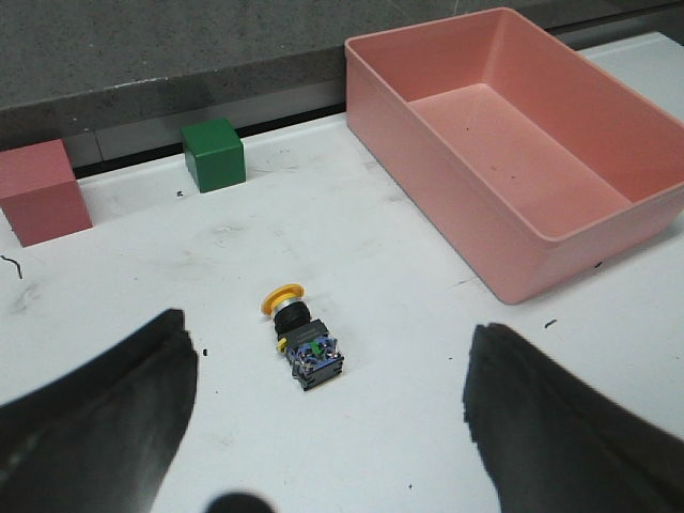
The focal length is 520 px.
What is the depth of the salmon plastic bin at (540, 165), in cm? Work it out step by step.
True span ≈ 31.7 cm
Edges: (427, 23), (622, 249)
Span in pixels = √((622 − 427)² + (249 − 23)²) = 298 px
Distance from the camera = focal length × true span ÷ span in pixels = 520 × 31.7 ÷ 298 = 55.3 cm
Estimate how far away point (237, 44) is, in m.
0.547
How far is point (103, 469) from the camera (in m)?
0.077
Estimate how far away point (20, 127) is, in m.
0.462
